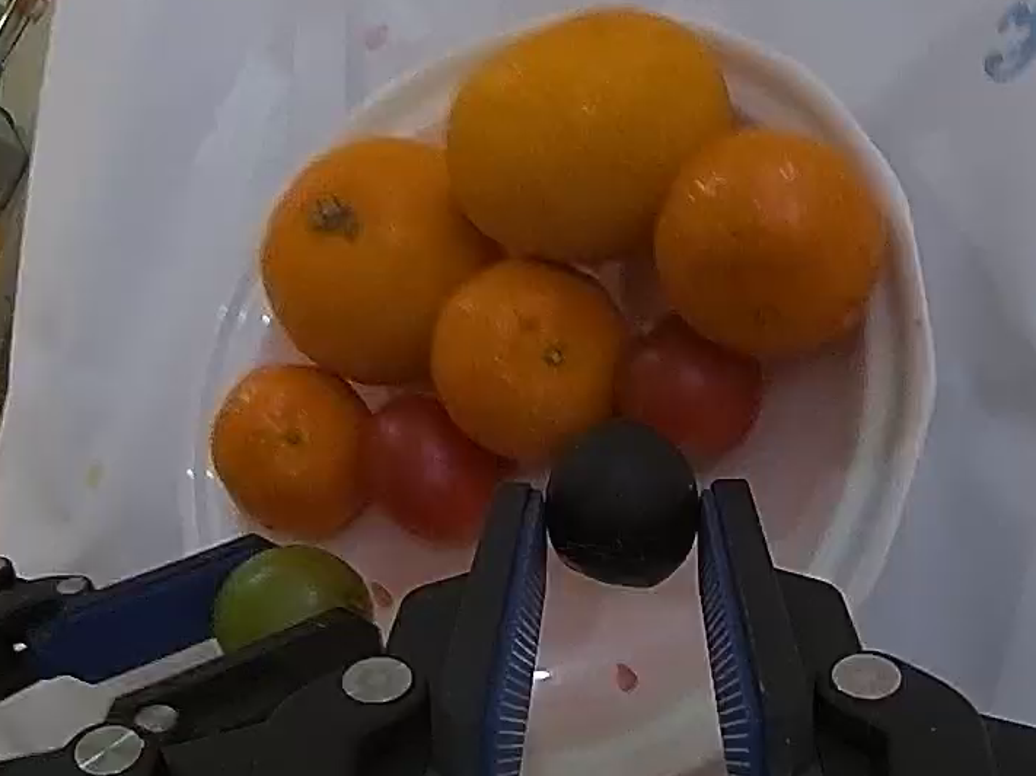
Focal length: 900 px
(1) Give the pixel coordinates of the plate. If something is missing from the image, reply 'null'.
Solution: (899, 422)
